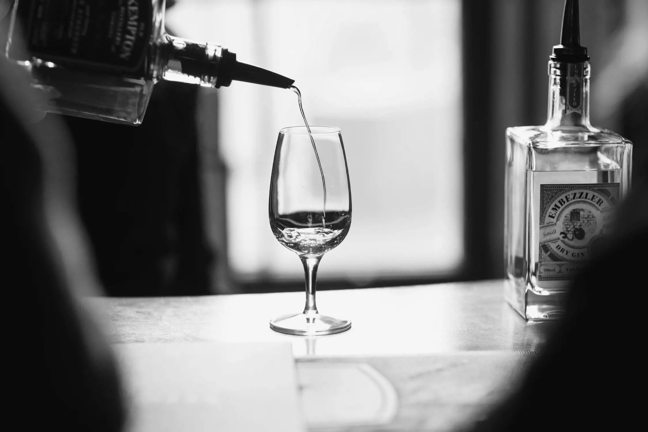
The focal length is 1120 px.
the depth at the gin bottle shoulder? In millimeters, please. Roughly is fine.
876 mm.

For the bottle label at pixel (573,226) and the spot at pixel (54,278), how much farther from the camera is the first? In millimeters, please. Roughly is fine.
243 mm.

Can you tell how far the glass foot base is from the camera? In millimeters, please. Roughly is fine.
879 mm.

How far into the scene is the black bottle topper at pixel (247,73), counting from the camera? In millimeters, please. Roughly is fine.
818 mm.

